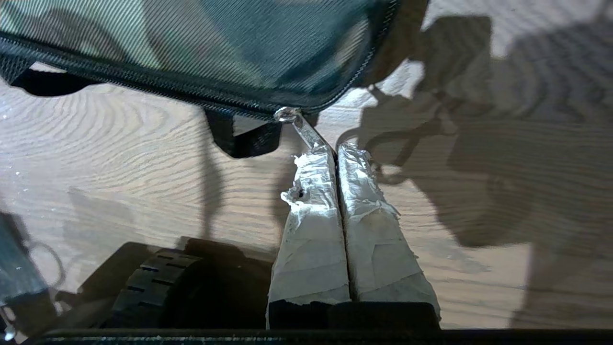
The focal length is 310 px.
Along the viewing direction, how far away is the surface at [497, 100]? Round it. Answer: 27 cm
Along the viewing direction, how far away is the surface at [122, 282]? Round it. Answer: 49 cm
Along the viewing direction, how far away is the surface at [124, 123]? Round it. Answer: 37 cm
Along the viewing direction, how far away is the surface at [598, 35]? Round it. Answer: 24 cm
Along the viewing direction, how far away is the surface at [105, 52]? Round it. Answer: 15 cm
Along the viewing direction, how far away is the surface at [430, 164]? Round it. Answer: 31 cm
